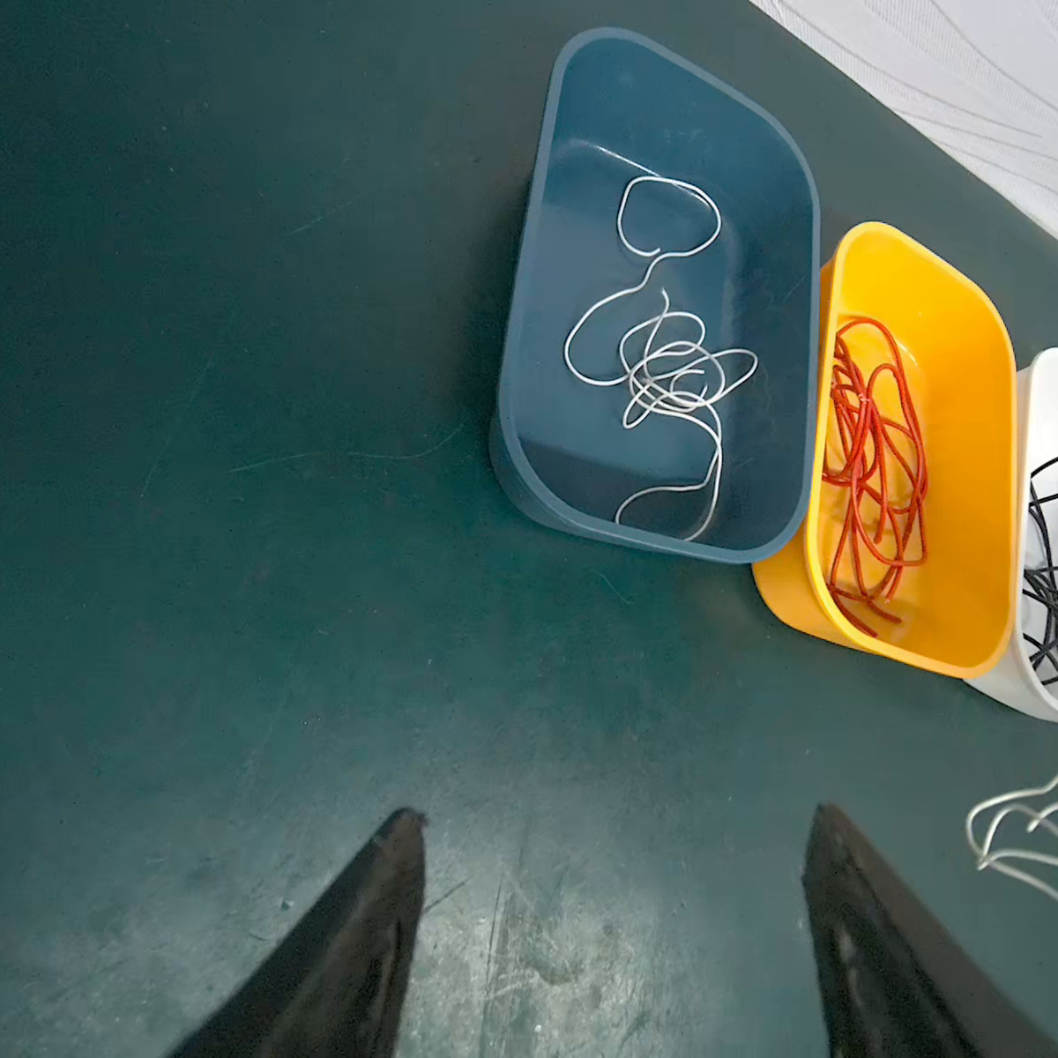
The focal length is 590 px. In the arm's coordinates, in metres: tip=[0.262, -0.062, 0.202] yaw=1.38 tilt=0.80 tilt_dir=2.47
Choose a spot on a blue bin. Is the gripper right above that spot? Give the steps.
Blue bin: pixel (637, 112)
Spot straight below the gripper: (427, 724)
Offset right in the picture: about 0.086 m
Offset up in the picture: about 0.304 m
Picture right, in the arm's axes = (cos(yaw), sin(yaw)) = (cos(1.38), sin(1.38)) = (0.190, 0.982)
Picture up, in the arm's axes = (-sin(yaw), cos(yaw)) = (-0.982, 0.190)
Move = offset right * picture right + offset up * picture up = 0.086 * (0.190, 0.982) + 0.304 * (-0.982, 0.190) = (-0.282, 0.142) m
New position = tip + move = (0.262, -0.062) + (-0.282, 0.142) = (-0.020, 0.080) m
Length of the move = sqrt((-0.282)^2 + 0.142^2) = 0.316 m
Lined up (within 0.02 m)? 0.316 >= 0.02, so no
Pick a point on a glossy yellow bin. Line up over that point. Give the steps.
Glossy yellow bin: pixel (890, 280)
Spot straight below the gripper: (427, 724)
Offset right in the picture: about 0.272 m
Offset up in the picture: about 0.254 m
Picture right, in the arm's axes = (cos(yaw), sin(yaw)) = (cos(1.38), sin(1.38)) = (0.190, 0.982)
Picture up, in the arm's axes = (-sin(yaw), cos(yaw)) = (-0.982, 0.190)
Move = offset right * picture right + offset up * picture up = 0.272 * (0.190, 0.982) + 0.254 * (-0.982, 0.190) = (-0.198, 0.315) m
New position = tip + move = (0.262, -0.062) + (-0.198, 0.315) = (0.064, 0.253) m
Length of the move = sqrt((-0.198)^2 + 0.315^2) = 0.372 m
Already lined up (within 0.02 m)? 0.372 >= 0.02, so no
